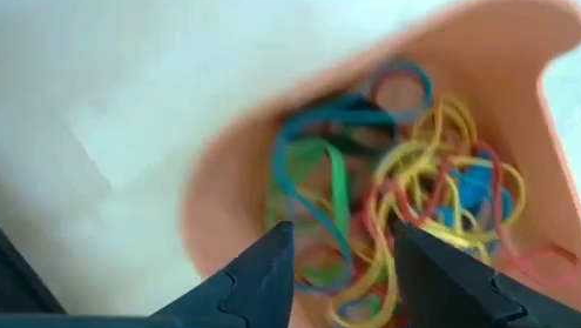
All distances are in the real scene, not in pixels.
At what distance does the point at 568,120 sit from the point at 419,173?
105mm

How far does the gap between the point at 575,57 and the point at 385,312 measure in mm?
167

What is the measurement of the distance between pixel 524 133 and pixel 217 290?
15.6cm

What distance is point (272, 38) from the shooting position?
0.185 m

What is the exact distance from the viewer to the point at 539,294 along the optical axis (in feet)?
0.209

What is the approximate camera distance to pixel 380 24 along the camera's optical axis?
18.8 cm

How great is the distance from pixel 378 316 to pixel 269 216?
0.074 meters

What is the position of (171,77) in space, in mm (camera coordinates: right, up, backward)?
(-57, 42, -185)

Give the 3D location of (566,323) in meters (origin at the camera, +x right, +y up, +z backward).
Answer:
(0.040, -0.023, -0.053)

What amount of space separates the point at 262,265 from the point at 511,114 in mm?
143

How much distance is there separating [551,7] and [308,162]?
105mm

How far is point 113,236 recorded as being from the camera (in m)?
0.197

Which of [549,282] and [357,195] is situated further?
[549,282]

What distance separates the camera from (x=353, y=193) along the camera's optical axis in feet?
0.574

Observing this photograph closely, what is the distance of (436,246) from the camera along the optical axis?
8.5 cm

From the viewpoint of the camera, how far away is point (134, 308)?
20.5cm

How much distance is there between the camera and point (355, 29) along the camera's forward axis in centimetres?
18.7

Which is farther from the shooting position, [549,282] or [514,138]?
[549,282]

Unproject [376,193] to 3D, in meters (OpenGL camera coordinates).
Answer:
(0.037, -0.013, -0.165)

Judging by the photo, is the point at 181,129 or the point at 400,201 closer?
the point at 400,201

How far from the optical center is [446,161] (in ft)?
0.557
